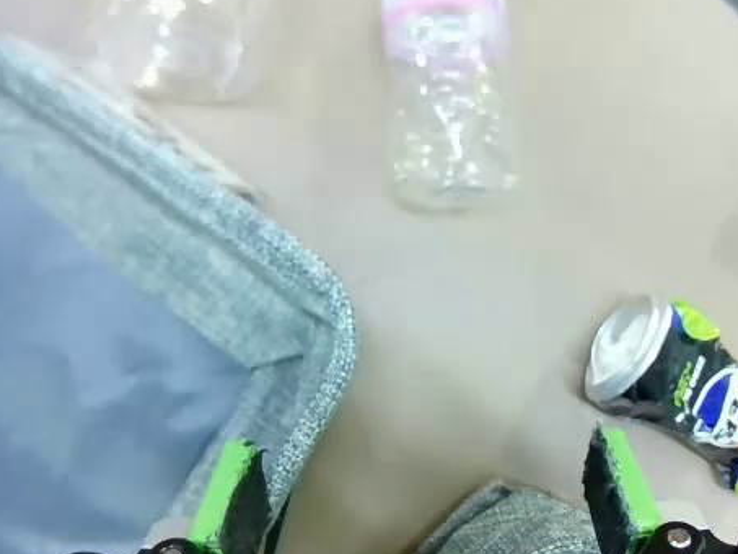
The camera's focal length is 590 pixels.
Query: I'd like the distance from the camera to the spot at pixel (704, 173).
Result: 29.6 cm
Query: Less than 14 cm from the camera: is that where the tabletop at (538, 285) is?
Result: Nope
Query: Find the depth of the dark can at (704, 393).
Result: 22.8 cm
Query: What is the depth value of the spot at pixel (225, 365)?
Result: 25.3 cm
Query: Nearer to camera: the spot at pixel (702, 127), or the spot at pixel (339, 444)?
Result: The spot at pixel (339, 444)
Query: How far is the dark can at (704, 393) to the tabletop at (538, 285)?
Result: 9.4 cm
